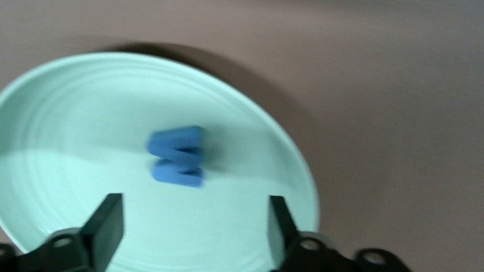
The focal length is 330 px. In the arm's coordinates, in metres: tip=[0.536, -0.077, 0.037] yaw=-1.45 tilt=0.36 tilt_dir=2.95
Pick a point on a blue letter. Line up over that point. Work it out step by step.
Blue letter: at (177, 156)
Going straight down, the gripper lands at: (203, 181)
Error right in the image ≈ -0.014 m
Error up in the image ≈ 0.016 m
Image right, in the arm's axes = (cos(yaw), sin(yaw)) = (cos(-1.45), sin(-1.45)) = (0.121, -0.993)
Image up, in the arm's axes = (-sin(yaw), cos(yaw)) = (0.993, 0.121)
Move = error right × image right + error up × image up = -0.014 × (0.121, -0.993) + 0.016 × (0.993, 0.121) = (0.014, 0.016) m
New position = tip + move = (0.536, -0.077) + (0.014, 0.016) = (0.550, -0.061) m
Distance to move = √(0.014² + 0.016²) = 0.021 m
Lined up to begin with (within 0.02 m)? 0.021 ≥ 0.02, so no
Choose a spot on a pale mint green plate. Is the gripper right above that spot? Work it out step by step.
Pale mint green plate: at (45, 133)
Going straight down, the gripper lands at: (203, 181)
Error right in the image ≈ -0.094 m
Error up in the image ≈ 0.025 m
Image right, in the arm's axes = (cos(yaw), sin(yaw)) = (cos(-1.45), sin(-1.45)) = (0.121, -0.993)
Image up, in the arm's axes = (-sin(yaw), cos(yaw)) = (0.993, 0.121)
Move = error right × image right + error up × image up = -0.094 × (0.121, -0.993) + 0.025 × (0.993, 0.121) = (0.013, 0.096) m
New position = tip + move = (0.536, -0.077) + (0.013, 0.096) = (0.549, 0.019) m
Distance to move = √(0.013² + 0.096²) = 0.097 m
Lined up (within 0.02 m)? 0.097 ≥ 0.02, so no
